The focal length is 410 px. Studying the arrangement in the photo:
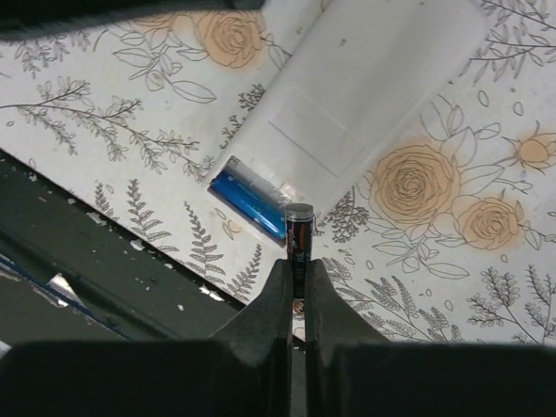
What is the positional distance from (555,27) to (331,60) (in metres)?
0.090

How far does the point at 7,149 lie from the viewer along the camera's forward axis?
219mm

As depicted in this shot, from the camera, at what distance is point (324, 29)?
15.4 cm

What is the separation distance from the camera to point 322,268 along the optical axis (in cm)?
12.9

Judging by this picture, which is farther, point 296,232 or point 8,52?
point 8,52

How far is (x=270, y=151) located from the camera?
6.93 inches

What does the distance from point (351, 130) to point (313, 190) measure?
0.031 m

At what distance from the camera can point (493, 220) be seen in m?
0.187

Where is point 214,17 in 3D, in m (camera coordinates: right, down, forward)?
(-0.027, -0.082, 0.177)

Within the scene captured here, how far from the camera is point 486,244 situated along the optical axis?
7.54 inches

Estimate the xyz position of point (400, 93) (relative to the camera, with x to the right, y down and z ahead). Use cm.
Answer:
(4.8, -4.5, 15.8)

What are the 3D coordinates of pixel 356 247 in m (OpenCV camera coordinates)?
(0.040, 0.020, 0.204)

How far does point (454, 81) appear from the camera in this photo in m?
0.168

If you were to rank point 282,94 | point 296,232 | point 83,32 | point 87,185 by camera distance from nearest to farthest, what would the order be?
point 296,232, point 282,94, point 83,32, point 87,185

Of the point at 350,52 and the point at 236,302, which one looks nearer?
the point at 350,52

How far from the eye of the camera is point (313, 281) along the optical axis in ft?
0.379

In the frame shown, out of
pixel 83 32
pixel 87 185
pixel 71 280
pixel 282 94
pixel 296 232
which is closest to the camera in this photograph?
pixel 296 232

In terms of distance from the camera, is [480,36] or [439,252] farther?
[439,252]

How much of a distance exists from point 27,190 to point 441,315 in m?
0.231

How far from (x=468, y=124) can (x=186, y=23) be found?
0.130m

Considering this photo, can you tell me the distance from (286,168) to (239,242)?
0.185 feet

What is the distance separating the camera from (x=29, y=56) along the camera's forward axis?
0.651 feet

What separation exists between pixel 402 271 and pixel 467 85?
94mm
